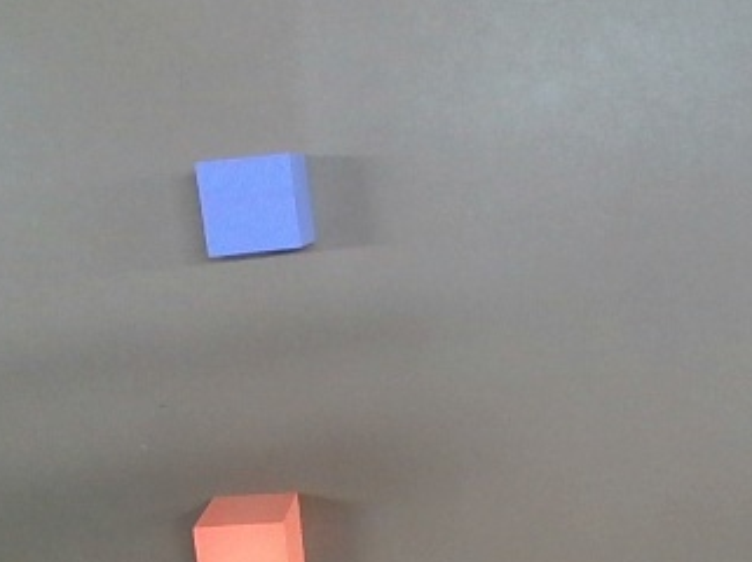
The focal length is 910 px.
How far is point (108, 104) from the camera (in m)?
0.617
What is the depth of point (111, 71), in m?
0.614
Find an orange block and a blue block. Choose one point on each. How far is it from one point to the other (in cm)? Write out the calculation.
Orange block: at (249, 537), depth ≈ 60.7 cm
Blue block: at (254, 197), depth ≈ 56.8 cm
Gap in the image plane ≈ 22.3 cm
Depth gap = 60.7 − 56.8 = 3.9 cm
Distance = √(gap in the image plane² + depth gap²) = √(22.3² + 3.9²) = 22.6 cm
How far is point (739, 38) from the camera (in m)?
0.610
